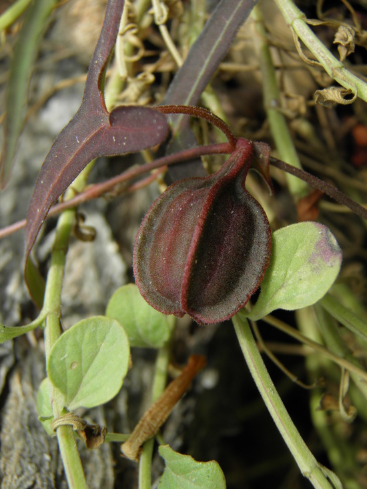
[INFO] the dried seed capsule at [204, 244] distance to camera: 9.5 cm
[INFO] the small green leaflet at [298, 268]–the green heart-shaped leaf at [89, 361] distance: 3.3 cm
[INFO] distance from the reddish brown stem at [162, 408] to the green vine stem at [55, 333]: 2.2 cm
[INFO] the reddish brown stem at [162, 408] span across: 0.3 cm
[INFO] the reddish brown stem at [162, 408] range from camera: 11.4 cm
[INFO] the dried seed capsule at [204, 244] longest visible dimension: 2.6 cm
[INFO] the small green leaflet at [298, 268] real-world length: 1.6 cm
